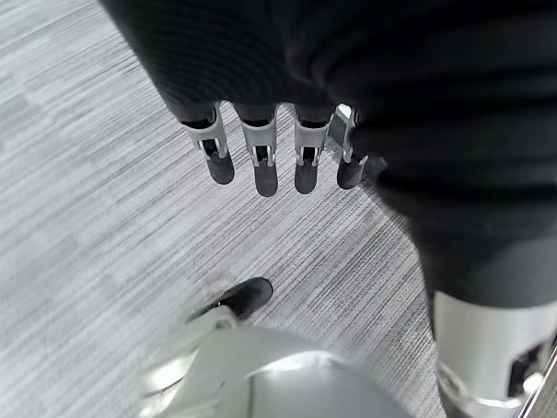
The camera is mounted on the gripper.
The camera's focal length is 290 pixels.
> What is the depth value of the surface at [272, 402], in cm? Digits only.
18.9
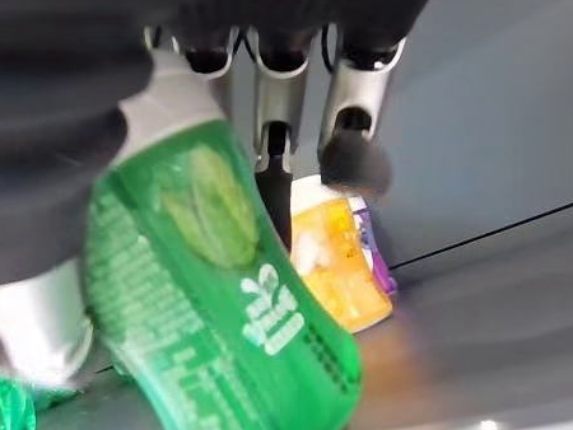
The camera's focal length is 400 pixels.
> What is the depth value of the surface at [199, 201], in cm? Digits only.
7.5
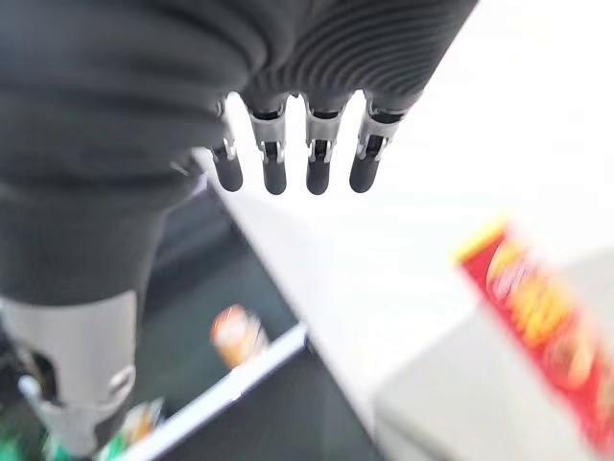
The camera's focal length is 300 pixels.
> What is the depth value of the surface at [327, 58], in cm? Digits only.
7.1
